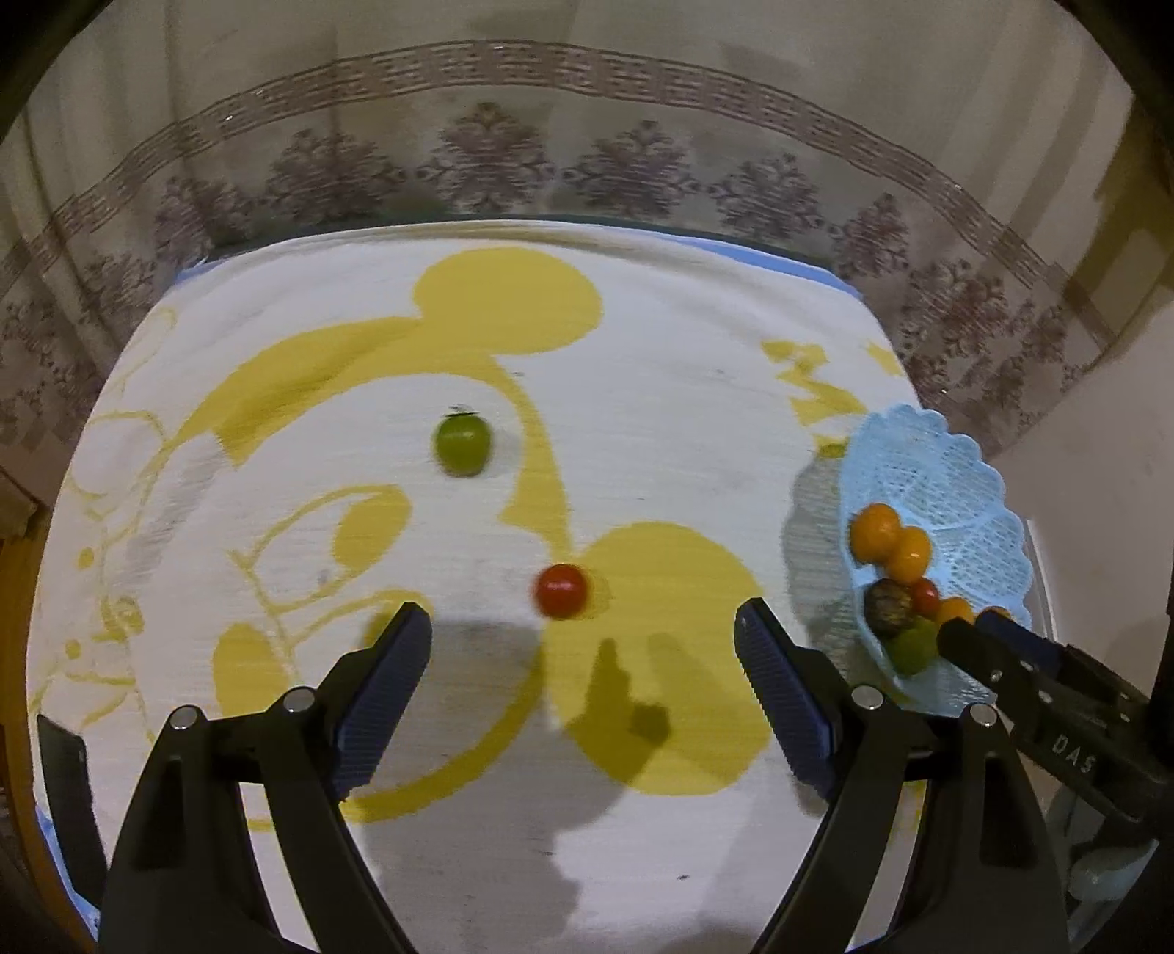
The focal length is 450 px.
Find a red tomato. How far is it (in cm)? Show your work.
Pixel: (560, 588)
Opposite edges: (533, 591), (588, 591)
Size in pixels = 588 - 533 = 55 px
Actual size: about 2.7 cm
Depth = focal length * actual size / size in pixels = 450 * 2.7 / 55 = 22.1 cm
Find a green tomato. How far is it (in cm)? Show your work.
Pixel: (462, 442)
Opposite edges: (462, 412), (462, 476)
Size in pixels = 476 - 412 = 64 px
Actual size: about 3.7 cm
Depth = focal length * actual size / size in pixels = 450 * 3.7 / 64 = 26.0 cm
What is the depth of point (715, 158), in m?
0.36
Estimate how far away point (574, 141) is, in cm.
34.6
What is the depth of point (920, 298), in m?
0.40
